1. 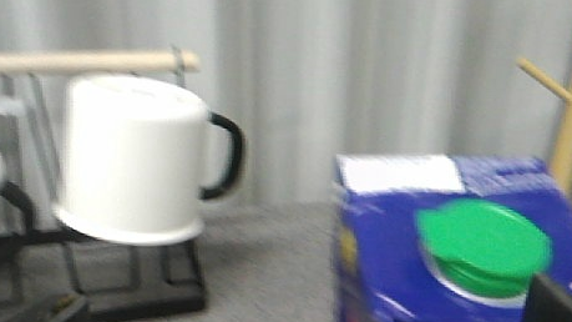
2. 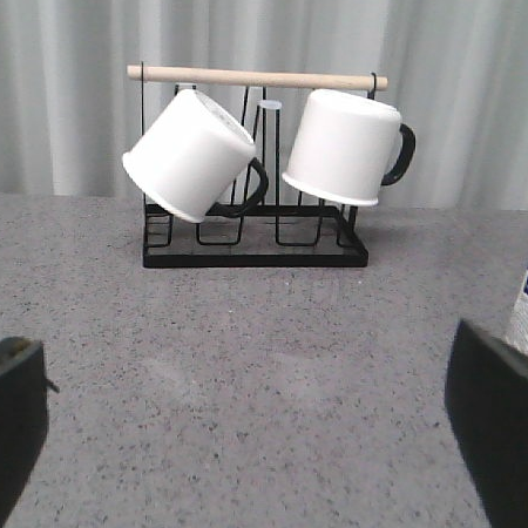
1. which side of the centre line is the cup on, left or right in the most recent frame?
right
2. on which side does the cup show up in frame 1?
left
